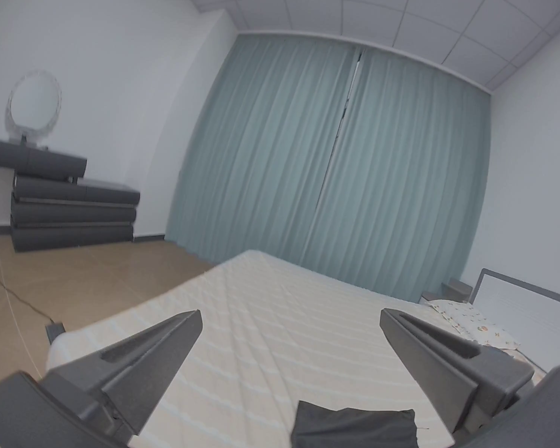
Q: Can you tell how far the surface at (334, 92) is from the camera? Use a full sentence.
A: The estimated depth of the surface at (334, 92) from the camera is 172 cm.
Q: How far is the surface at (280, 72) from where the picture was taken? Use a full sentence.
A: The range from the camera to the surface at (280, 72) is 185 cm.
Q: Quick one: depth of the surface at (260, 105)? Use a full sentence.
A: From the viewpoint of this photo, the surface at (260, 105) is 191 cm away.
